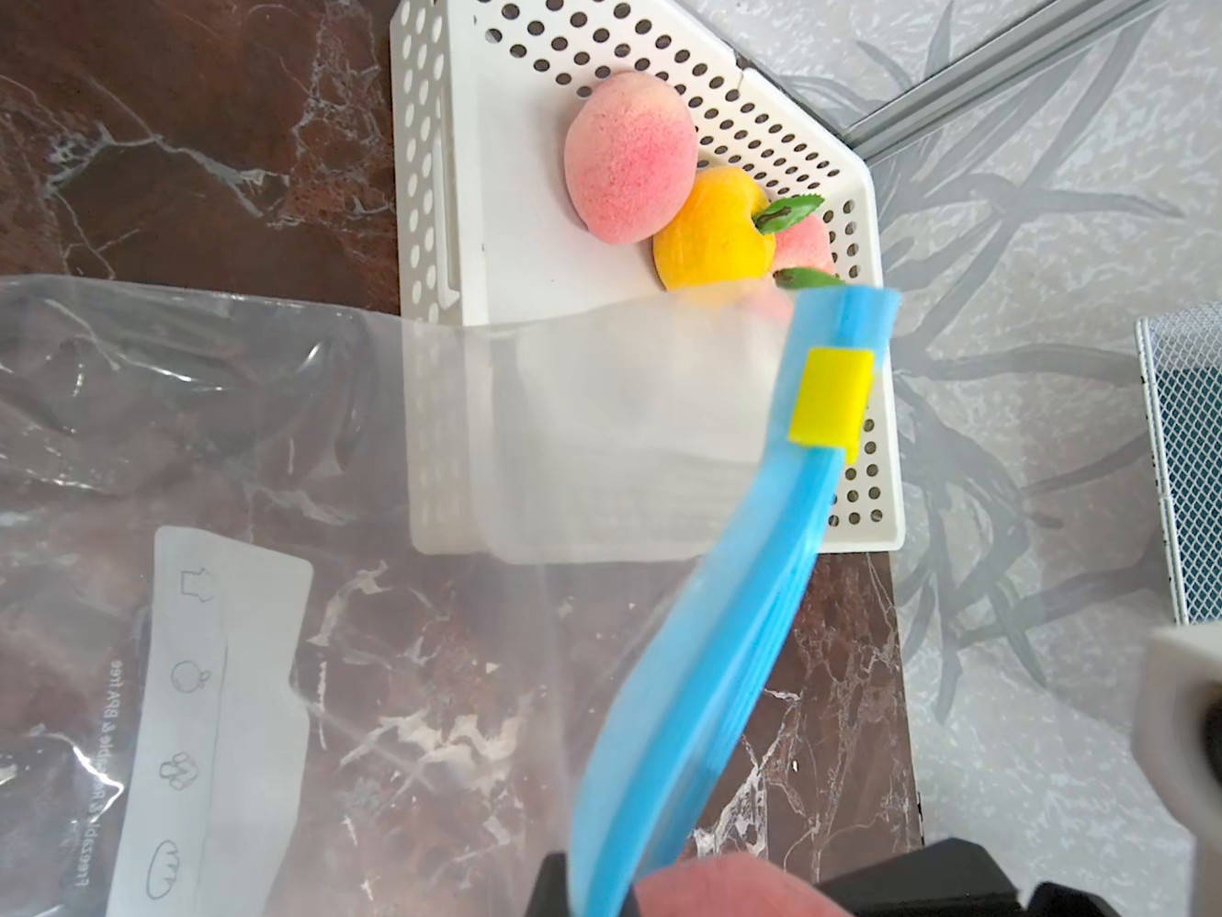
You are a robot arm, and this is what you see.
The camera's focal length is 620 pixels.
- the peach at pixel [633, 140] est. width: 2.7 inches
